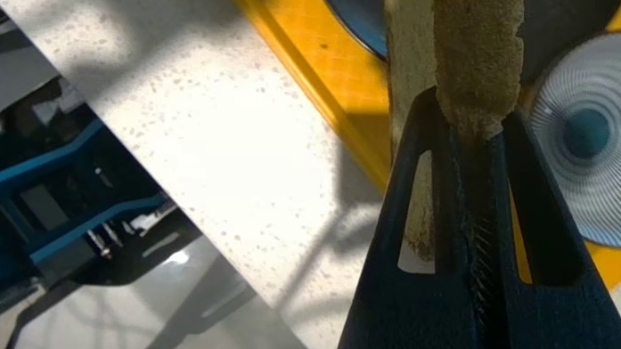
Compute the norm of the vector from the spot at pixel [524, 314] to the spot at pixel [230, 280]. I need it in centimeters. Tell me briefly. It's about 95 centimeters.
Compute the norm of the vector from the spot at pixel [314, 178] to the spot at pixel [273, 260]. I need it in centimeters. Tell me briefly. It's about 5 centimeters.
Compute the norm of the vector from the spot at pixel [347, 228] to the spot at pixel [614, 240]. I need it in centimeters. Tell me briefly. It's about 15 centimeters.
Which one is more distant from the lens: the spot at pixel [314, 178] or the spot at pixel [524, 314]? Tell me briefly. I think the spot at pixel [314, 178].
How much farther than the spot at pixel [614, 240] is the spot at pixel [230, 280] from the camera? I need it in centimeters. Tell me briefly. My estimate is 72 centimeters.
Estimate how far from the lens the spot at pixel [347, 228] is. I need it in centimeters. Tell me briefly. That's 34 centimeters.
